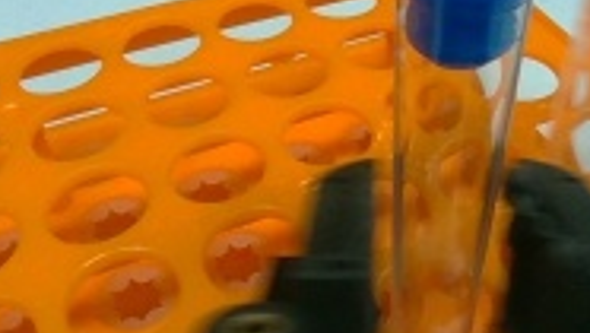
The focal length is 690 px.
I need to know which is nearer the camera, the surface at (1,52) or the surface at (252,210). Use a full sentence. -> Of the surface at (1,52) and the surface at (252,210), the camera is closer to the surface at (252,210).
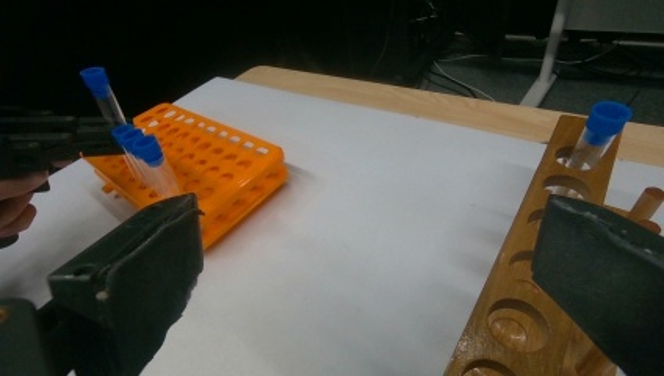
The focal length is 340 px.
I need to know which is nearer the camera, the surface at (141,66) or the surface at (517,99). Use a full sentence. -> Of the surface at (141,66) and the surface at (517,99), the camera is closer to the surface at (141,66).
